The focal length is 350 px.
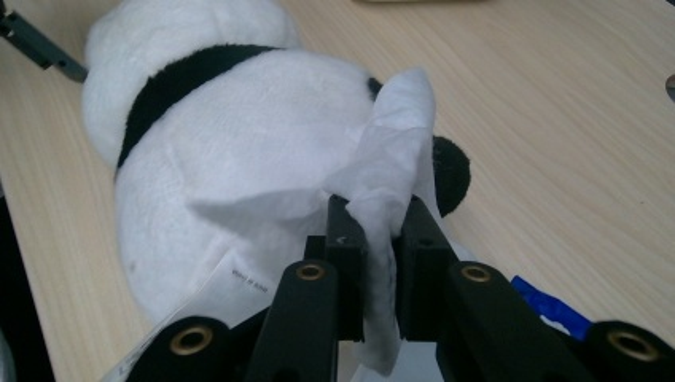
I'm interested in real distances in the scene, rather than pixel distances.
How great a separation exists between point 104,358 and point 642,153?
16.05 inches

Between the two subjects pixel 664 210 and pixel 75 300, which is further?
pixel 664 210

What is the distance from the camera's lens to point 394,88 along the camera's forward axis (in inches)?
5.15

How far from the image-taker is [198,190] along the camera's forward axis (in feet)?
0.403

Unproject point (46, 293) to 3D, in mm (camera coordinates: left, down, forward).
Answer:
(184, 65, 217)

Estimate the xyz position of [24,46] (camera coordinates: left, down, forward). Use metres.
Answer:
(0.160, -0.074, 0.176)

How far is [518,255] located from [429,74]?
166 mm

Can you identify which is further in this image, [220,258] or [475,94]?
[475,94]

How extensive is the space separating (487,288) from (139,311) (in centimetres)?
22.1

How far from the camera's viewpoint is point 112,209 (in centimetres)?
24.3

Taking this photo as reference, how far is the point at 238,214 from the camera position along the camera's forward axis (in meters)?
0.099

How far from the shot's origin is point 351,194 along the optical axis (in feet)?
0.310

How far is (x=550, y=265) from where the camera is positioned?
23.3cm

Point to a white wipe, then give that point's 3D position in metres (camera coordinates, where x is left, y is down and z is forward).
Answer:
(390, 150), at (-0.016, -0.012, 0.101)

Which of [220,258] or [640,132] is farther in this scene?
[640,132]

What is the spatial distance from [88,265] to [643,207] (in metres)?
0.392

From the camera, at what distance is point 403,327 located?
79 mm

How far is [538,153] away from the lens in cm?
27.0
